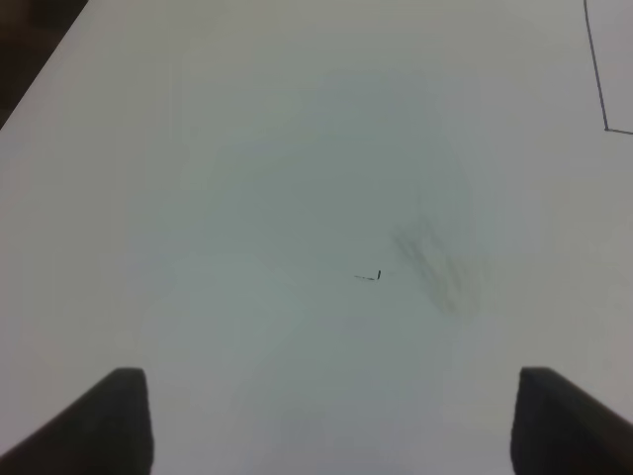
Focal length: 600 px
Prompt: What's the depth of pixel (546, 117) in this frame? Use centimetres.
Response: approx. 50.6 cm

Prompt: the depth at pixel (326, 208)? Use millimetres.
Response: approx. 441 mm

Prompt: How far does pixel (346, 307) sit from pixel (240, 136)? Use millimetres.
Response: approx. 168 mm

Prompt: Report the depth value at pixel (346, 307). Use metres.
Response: approx. 0.397 m

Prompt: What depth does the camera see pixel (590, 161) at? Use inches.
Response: approx. 18.9 in

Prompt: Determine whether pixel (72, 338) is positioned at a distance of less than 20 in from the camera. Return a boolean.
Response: true

